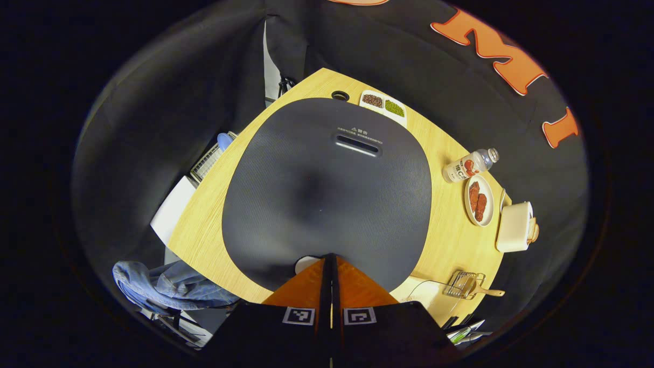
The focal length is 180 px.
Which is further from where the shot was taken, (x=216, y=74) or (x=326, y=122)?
(x=216, y=74)

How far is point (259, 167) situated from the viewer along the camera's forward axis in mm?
150

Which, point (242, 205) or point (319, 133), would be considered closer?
point (242, 205)

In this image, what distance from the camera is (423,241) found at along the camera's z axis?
6.44 inches

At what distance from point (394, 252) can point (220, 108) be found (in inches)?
38.26

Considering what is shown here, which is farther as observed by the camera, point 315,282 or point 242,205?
point 242,205

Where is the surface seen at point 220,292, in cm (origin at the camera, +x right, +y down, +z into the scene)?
(-28.0, 32.2, 29.9)

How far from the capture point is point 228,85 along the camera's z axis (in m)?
0.603

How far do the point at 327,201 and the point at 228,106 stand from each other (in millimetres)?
944

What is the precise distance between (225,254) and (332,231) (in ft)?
0.785

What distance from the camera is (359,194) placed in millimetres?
163

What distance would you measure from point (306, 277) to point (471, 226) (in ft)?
1.816

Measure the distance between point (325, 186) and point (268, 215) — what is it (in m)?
0.059

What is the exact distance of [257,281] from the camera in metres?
0.125

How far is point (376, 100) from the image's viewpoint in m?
0.459

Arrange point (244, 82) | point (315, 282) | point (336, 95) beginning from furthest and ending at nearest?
1. point (244, 82)
2. point (336, 95)
3. point (315, 282)

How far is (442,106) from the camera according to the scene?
1.422 feet

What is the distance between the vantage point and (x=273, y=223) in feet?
0.458

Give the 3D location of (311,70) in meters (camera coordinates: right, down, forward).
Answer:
(-0.080, -0.643, 0.685)

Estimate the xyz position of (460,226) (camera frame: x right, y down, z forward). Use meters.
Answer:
(0.391, 0.138, 0.380)

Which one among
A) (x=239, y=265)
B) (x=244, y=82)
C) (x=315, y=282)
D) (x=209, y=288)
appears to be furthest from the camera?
(x=244, y=82)

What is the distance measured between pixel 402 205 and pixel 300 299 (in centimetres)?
14.2

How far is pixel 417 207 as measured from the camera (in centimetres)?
17.3
